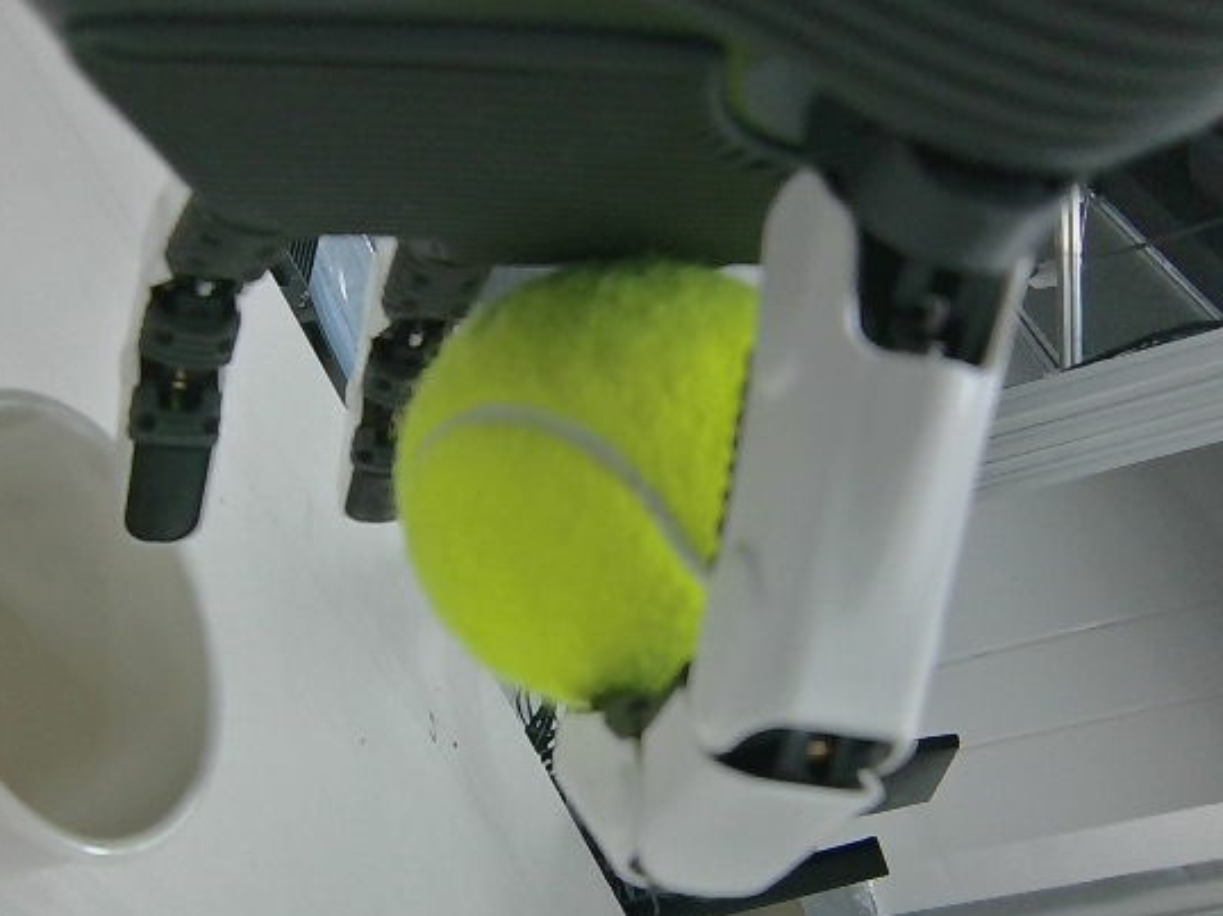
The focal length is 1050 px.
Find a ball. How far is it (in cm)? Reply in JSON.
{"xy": [562, 496], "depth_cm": 10.9}
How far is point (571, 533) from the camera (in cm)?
11.0
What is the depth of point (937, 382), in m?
0.073
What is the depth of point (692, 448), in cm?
10.5
